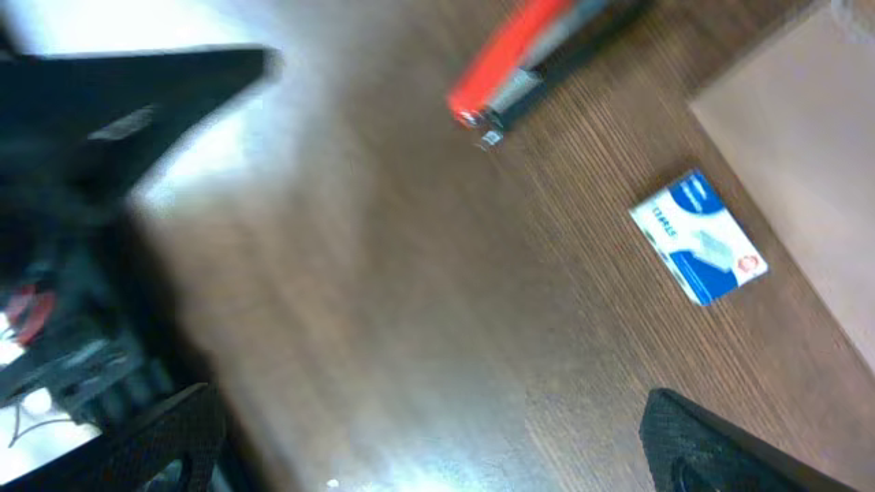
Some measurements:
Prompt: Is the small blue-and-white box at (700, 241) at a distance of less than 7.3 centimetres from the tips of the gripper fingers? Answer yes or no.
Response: No.

